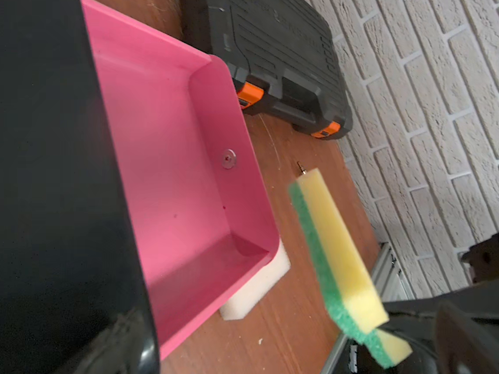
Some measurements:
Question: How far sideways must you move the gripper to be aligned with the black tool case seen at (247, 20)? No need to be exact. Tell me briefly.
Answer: Roughly 64 millimeters left.

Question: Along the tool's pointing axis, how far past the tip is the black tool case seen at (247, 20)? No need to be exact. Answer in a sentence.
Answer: The black tool case seen at (247, 20) is 391 millimeters ahead.

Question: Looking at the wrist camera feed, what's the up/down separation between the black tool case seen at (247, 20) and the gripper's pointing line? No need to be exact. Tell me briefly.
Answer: About 48 millimeters up.

